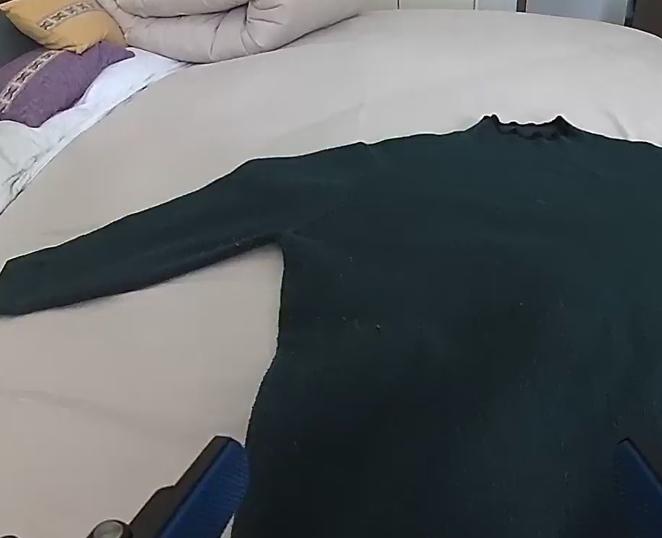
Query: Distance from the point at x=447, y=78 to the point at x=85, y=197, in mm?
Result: 542 millimetres
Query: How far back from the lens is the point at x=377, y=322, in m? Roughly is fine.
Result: 0.25 metres
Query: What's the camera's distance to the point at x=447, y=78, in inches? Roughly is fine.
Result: 24 inches
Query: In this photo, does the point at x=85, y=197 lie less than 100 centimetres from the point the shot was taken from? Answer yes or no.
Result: Yes
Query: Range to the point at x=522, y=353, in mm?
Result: 213 millimetres
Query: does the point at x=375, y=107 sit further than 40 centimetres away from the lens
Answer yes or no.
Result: Yes
